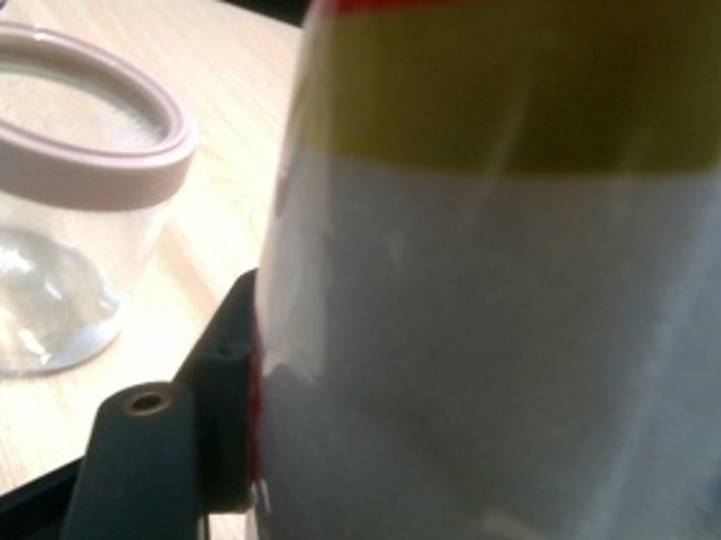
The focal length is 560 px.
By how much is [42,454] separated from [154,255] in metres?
0.12

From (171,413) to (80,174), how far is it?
0.10 metres

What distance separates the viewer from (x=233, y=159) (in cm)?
38.0

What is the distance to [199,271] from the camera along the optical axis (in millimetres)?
278

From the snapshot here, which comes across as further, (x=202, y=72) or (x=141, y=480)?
(x=202, y=72)

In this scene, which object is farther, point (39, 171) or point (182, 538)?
point (39, 171)

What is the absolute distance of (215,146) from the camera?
38.2 cm

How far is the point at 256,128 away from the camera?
434 mm

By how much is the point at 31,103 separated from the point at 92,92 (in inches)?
0.83

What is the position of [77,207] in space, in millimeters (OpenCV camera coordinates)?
(-79, -17, 154)

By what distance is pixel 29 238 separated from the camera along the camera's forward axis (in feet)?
0.52

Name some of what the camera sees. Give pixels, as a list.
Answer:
- white panel [538,276]

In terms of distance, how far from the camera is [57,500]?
0.06 meters

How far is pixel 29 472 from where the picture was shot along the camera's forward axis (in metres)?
0.17

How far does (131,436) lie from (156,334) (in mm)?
182

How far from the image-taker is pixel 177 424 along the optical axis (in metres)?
0.07

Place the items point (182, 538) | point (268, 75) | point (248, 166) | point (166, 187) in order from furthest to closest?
point (268, 75) > point (248, 166) > point (166, 187) > point (182, 538)

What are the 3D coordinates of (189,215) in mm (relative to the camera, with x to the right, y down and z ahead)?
(-95, -31, 309)
